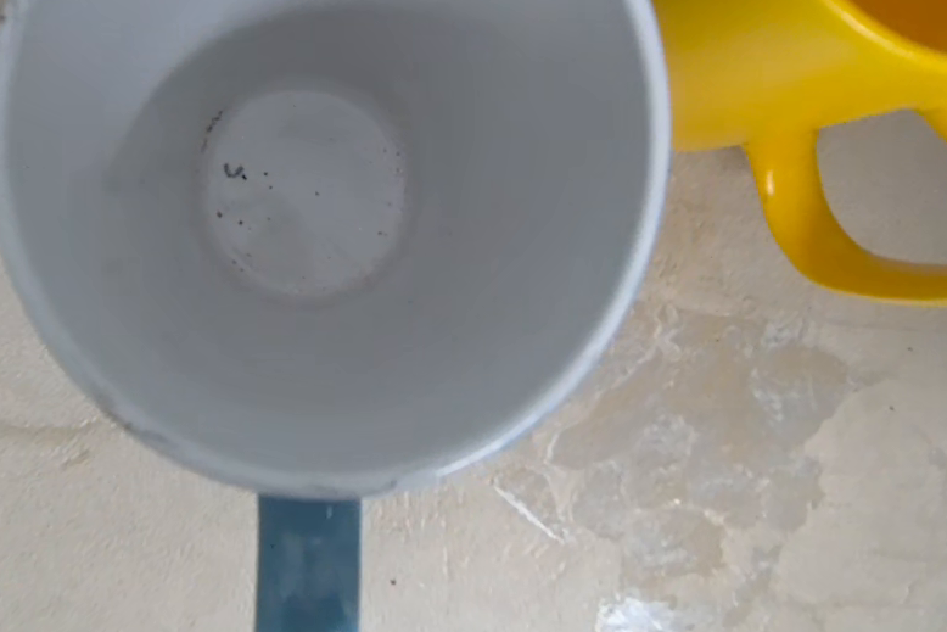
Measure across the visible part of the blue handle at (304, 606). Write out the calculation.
Real size ≈ 1.4 cm
Endpoints: (256, 605), (358, 608)
Apparent size = √((358 − 256)² + (608 − 605)²) = 102 px
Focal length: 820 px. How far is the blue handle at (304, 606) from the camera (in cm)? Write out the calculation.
Depth = focal length × real size ÷ apparent size = 820 × 1.4 ÷ 102 = 11.3 cm
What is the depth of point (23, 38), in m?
0.09
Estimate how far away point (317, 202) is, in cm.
19.6
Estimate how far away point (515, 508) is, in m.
0.20
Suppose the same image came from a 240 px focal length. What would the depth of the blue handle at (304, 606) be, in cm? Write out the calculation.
Depth = focal length × real size ÷ apparent size = 240 × 1.4 ÷ 102 = 3.3 cm
